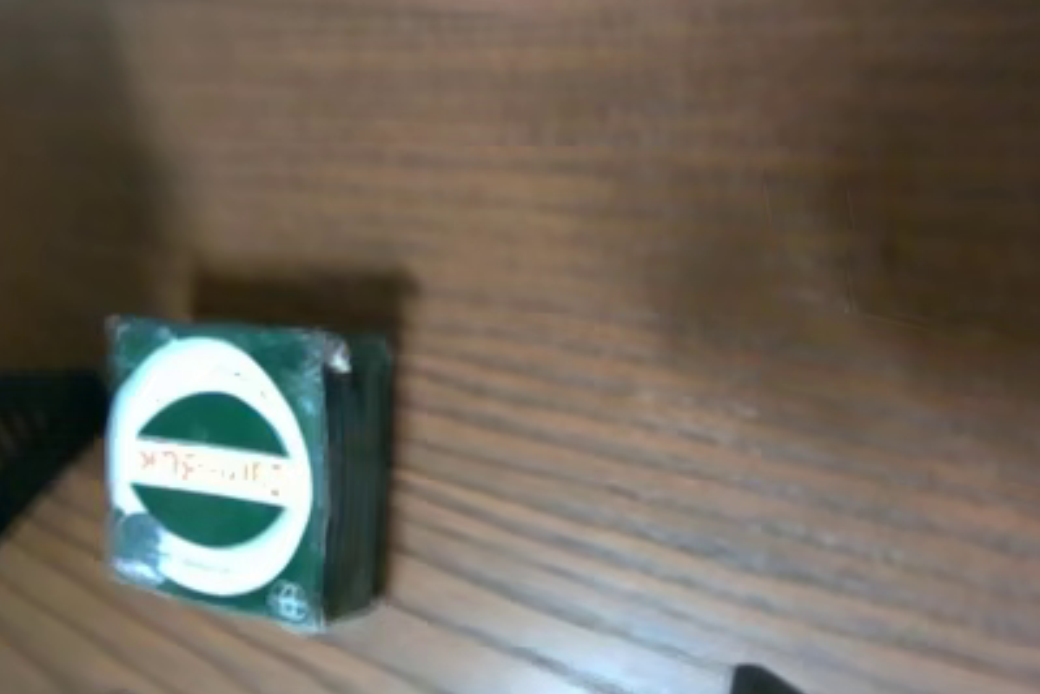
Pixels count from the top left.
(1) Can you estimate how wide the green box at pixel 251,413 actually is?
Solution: 65 mm or so.
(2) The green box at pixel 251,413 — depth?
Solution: About 175 mm.
